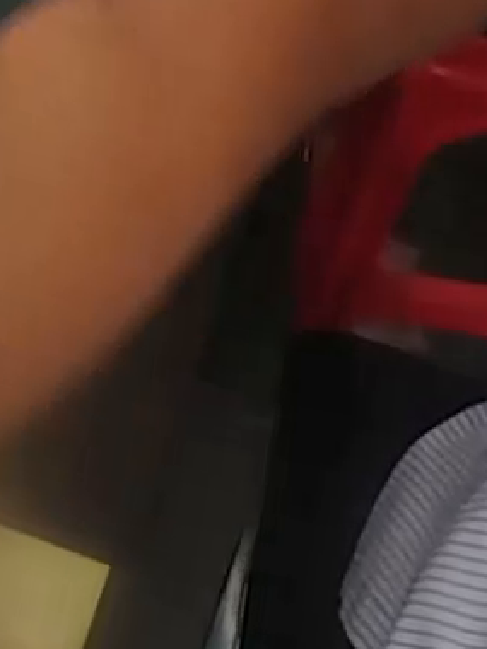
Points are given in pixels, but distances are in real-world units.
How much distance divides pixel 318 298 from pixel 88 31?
843 millimetres

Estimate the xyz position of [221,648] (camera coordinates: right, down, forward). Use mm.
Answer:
(-6, 83, 276)

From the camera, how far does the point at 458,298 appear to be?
1.029 m

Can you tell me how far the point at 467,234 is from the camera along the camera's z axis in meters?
1.226

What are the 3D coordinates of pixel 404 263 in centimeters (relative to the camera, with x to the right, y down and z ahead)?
(19.2, -7.5, 126.4)

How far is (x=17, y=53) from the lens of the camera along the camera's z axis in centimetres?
19.3

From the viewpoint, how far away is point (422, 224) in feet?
3.960

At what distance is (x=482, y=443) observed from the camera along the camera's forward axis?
46.7 centimetres

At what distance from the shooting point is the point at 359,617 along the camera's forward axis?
435mm

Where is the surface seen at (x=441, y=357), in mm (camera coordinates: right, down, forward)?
(201, 32, 1083)

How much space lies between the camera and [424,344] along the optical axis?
1.086 meters

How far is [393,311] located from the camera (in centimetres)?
104.5

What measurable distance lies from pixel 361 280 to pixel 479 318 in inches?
4.82

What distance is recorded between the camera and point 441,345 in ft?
3.540
